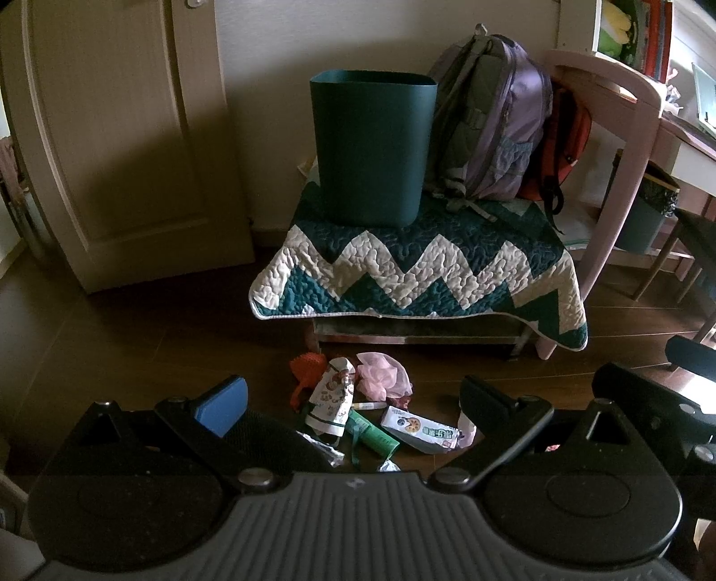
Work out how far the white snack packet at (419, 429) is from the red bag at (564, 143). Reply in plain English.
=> Measured point to point, the white snack packet at (419, 429) and the red bag at (564, 143) are 75 centimeters apart.
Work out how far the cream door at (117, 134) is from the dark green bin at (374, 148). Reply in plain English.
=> Measured point to point, the cream door at (117, 134) and the dark green bin at (374, 148) are 78 centimeters apart.
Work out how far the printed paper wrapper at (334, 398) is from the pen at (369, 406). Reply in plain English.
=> Measured point to point, the printed paper wrapper at (334, 398) and the pen at (369, 406) are 9 centimeters apart.
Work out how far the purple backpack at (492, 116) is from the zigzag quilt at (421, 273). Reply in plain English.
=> Measured point to point, the purple backpack at (492, 116) and the zigzag quilt at (421, 273) are 37 centimeters apart.
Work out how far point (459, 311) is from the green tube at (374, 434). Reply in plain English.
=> Measured point to point, point (459, 311) and the green tube at (374, 434) are 33 centimeters apart.
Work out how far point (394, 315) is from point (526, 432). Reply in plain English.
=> Measured point to point, point (394, 315) and point (526, 432) are 66 centimeters apart.
